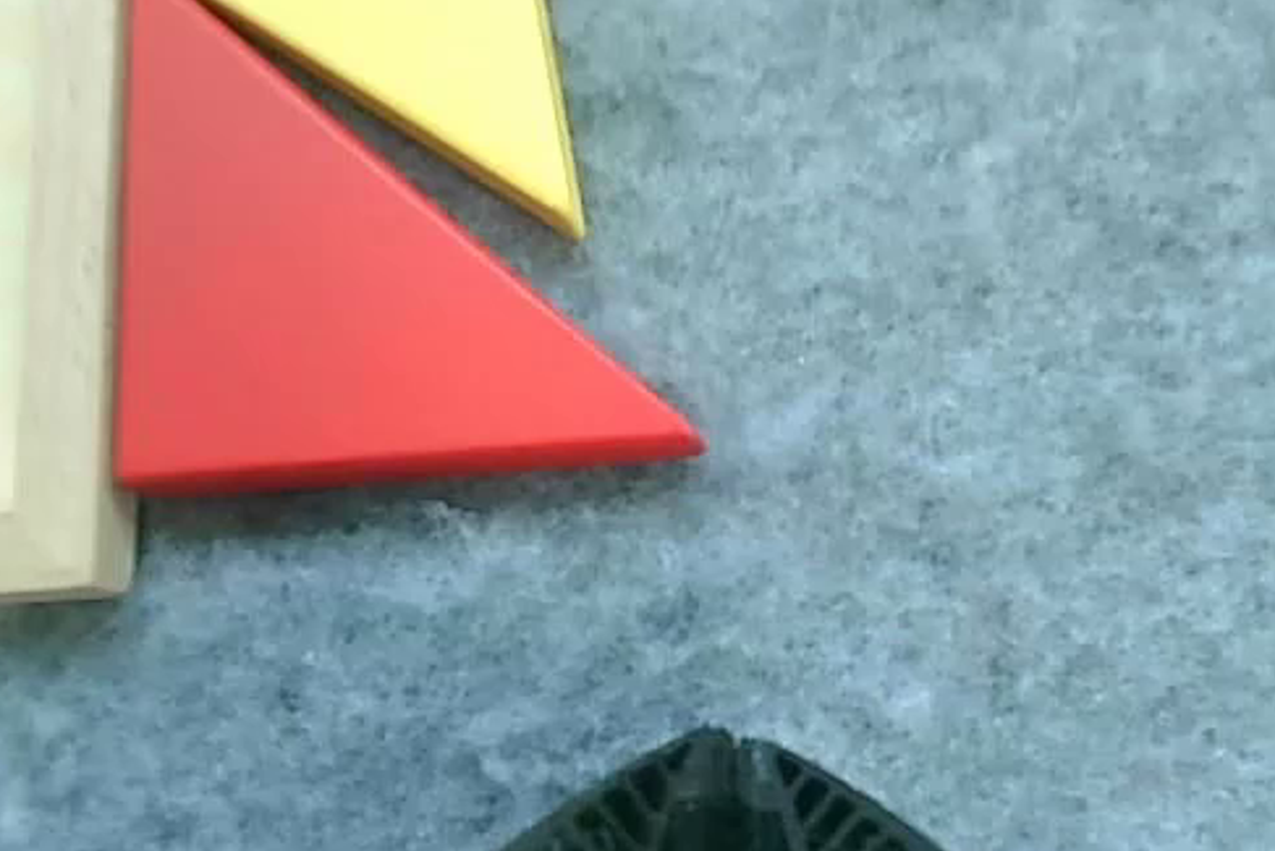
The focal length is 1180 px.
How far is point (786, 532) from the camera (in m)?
0.14
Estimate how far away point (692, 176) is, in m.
0.15
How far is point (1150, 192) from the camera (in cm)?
14.6
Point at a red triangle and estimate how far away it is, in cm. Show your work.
Position in the image: (320, 336)
Edge pixels: (169, 494), (422, 200)
Size in pixels = √((422 - 169)² + (494 - 200)²) = 388 px
Physical size ≈ 4.5 cm
Distance from the camera = focal length × physical size / size in pixels = 1180 × 4.5 / 388 = 13.7 cm
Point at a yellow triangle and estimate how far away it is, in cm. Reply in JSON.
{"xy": [420, 14], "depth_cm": 14.6}
